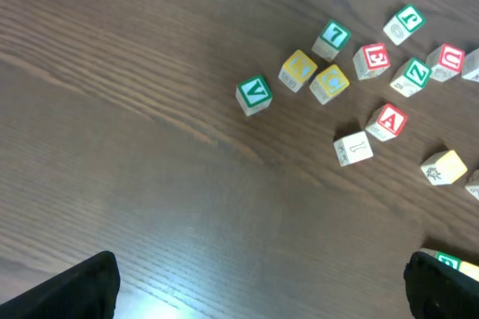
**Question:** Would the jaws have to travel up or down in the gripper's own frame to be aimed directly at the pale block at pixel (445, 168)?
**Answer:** Down

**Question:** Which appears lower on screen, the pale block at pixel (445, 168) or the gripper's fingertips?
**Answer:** The gripper's fingertips

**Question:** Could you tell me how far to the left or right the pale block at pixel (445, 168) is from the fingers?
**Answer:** Right by 21.4 cm

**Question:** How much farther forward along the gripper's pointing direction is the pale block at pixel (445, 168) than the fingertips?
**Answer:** Around 23.7 cm

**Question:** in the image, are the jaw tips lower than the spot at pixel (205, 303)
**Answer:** No

